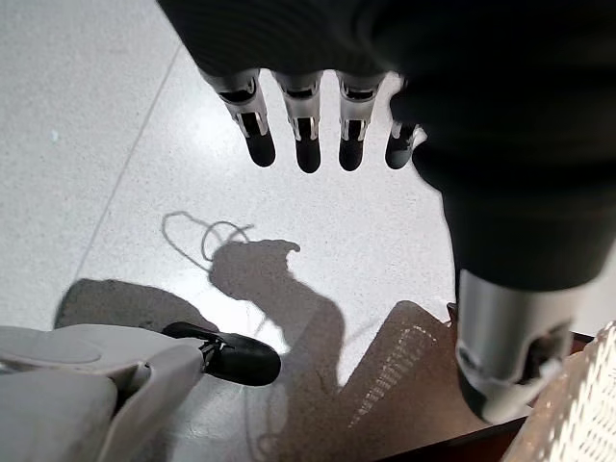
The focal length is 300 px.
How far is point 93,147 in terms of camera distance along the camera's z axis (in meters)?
0.489

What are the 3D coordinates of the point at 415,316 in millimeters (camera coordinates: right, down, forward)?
(199, 134, 598)

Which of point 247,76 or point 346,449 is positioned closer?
point 247,76

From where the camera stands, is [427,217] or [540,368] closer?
[540,368]

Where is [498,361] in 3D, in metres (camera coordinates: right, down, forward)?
(0.047, 0.029, 0.077)

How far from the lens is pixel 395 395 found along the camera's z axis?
560 millimetres

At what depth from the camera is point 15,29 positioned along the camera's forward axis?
0.481m

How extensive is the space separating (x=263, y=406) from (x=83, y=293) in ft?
1.098

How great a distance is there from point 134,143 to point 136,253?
185 mm

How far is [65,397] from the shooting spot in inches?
6.57

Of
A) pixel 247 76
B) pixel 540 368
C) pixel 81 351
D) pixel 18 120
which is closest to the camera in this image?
pixel 540 368

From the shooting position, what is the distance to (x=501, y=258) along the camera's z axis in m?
0.064

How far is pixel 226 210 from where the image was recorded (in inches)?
20.84

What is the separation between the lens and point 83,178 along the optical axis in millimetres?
479

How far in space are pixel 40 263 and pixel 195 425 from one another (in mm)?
343

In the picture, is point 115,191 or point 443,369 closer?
point 115,191

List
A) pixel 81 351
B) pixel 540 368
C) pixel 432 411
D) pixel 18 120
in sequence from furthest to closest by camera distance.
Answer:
pixel 432 411 > pixel 18 120 > pixel 81 351 > pixel 540 368

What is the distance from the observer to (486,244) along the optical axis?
6.4 cm

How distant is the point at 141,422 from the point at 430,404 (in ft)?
1.726

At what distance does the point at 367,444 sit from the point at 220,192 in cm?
51.3

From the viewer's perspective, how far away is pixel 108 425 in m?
0.181

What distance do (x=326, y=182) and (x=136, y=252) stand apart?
0.353m

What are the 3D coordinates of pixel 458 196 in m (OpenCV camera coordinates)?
(0.029, -0.011, 0.062)
